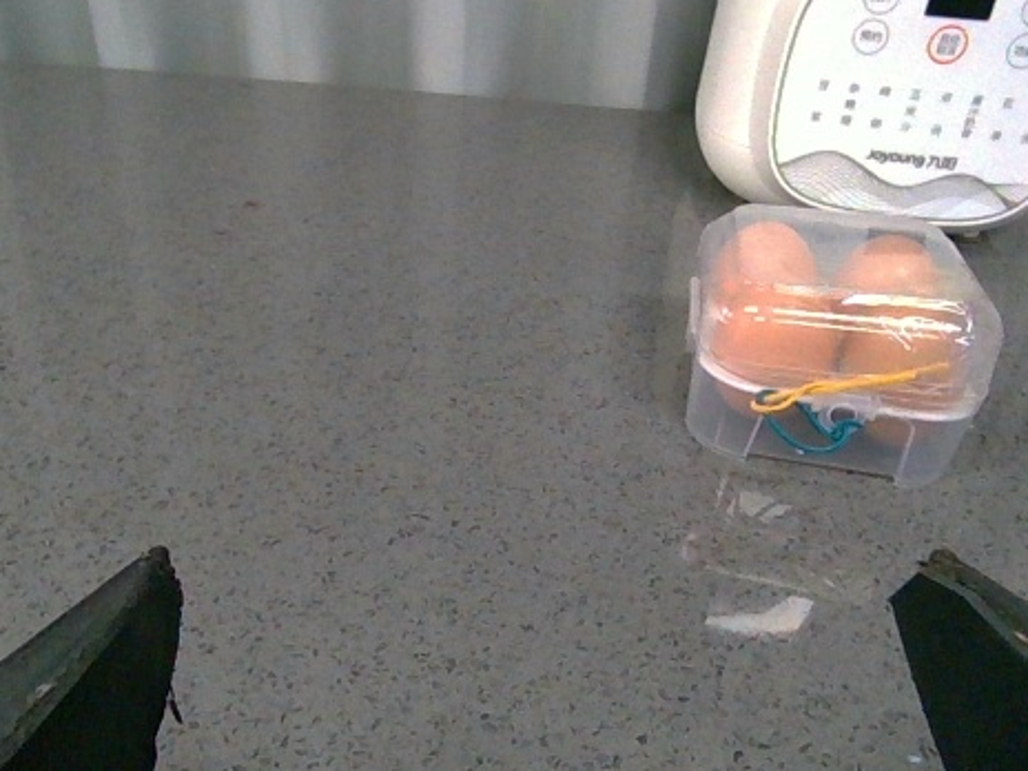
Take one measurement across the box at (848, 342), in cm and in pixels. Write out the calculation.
Actual size ≈ 10.3 cm
Endpoints: (691, 315), (994, 368)
Apparent size = sqrt((994 - 691)^2 + (368 - 315)^2) = 308 px
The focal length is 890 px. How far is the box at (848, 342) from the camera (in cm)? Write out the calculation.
Depth = focal length * actual size / apparent size = 890 * 10.3 / 308 = 29.8 cm
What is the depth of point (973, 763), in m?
0.089
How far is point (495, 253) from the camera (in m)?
0.472
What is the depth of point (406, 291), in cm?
43.1
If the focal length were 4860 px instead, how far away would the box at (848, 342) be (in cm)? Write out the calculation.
Depth = focal length * actual size / apparent size = 4860 * 10.3 / 308 = 162.5 cm
